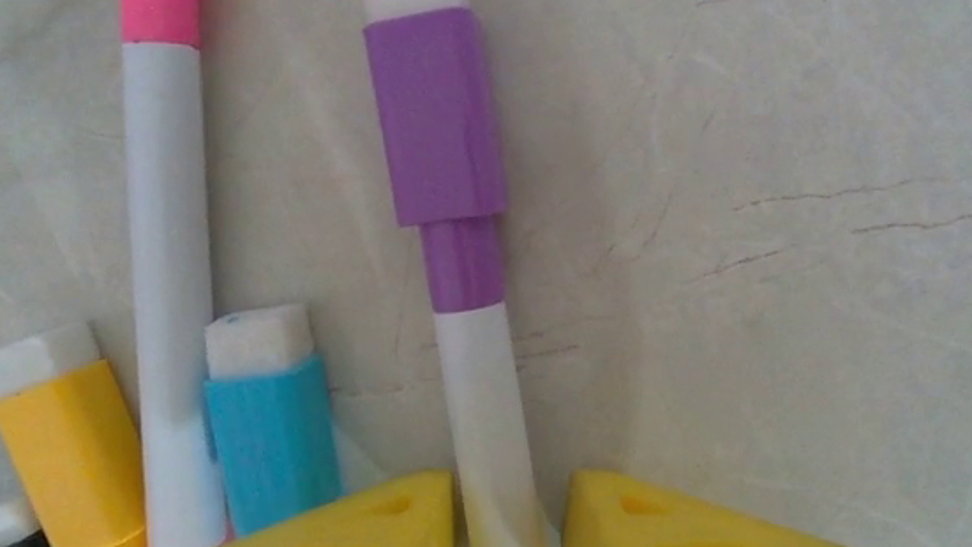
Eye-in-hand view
Starting at the middle of the photo, does the path to the yellow cap @ (62, 454) head away from or towards the left border? -> towards
Suppose the image is a map with north at the bottom. Is the yellow cap @ (62, 454) north of the purple cap @ (436, 119)? -> yes
Suppose a calibration error shifted a marker from the blue cap @ (270, 436) to the purple cap @ (436, 119). In which direction is the shift, left or right? -> right
If a finger tracing straight across the picture must touch the blue cap @ (270, 436) before the yellow cap @ (62, 454), does it start from the left or right? -> right
